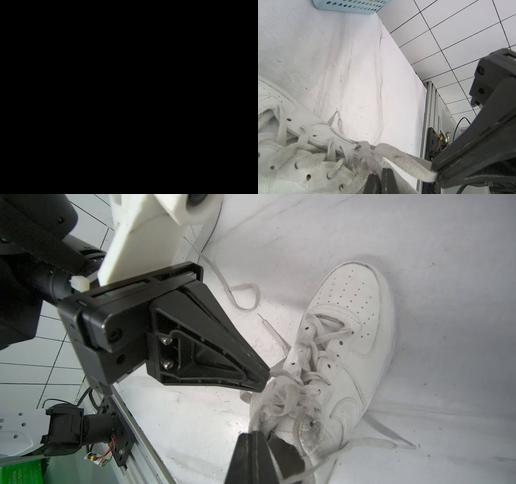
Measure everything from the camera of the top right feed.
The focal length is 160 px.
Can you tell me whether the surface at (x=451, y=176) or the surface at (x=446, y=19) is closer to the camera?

The surface at (x=451, y=176) is closer.

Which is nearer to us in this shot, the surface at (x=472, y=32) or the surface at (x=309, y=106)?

The surface at (x=309, y=106), by the look of it.

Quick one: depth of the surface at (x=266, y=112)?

I'd say 12.3 centimeters.

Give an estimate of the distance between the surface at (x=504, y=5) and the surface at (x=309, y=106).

Approximately 51.7 centimeters.

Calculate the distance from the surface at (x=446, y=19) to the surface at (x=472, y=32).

Around 8.5 centimeters, point to point.

